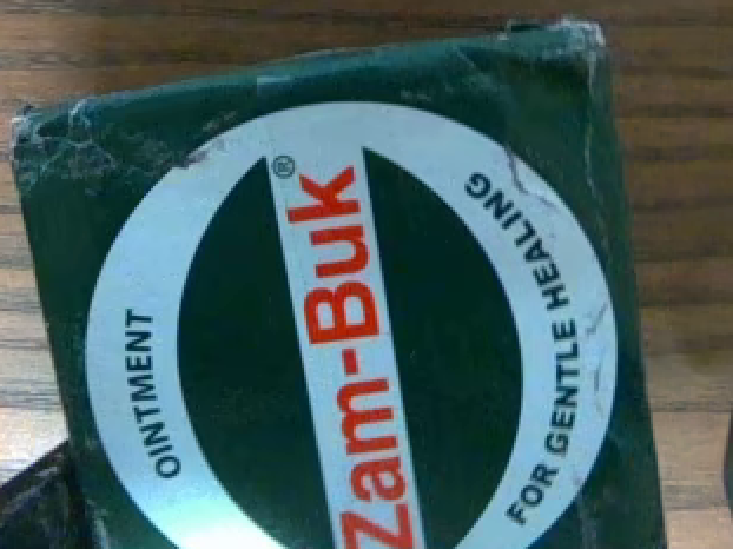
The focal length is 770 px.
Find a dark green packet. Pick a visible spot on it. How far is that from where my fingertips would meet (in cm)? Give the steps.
Where the fingertips would meet: pixel (399, 484), depth ≈ 9.5 cm
Dark green packet: pixel (326, 222), depth ≈ 7.5 cm
Forward = object depth − fingertip depth = 7.5 − 9.5 = -2.0 cm
Right of the fingertips ≈ -0.7 cm
Down from the fingertips ≈ -3.3 cm
Total distance = √(forward² + right² + down²) = √((-2.0)² + (-0.7)² + (-3.3)²) = 3.9 cm
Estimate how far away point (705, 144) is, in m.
0.105
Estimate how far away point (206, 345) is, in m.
0.075
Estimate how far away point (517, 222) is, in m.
0.076
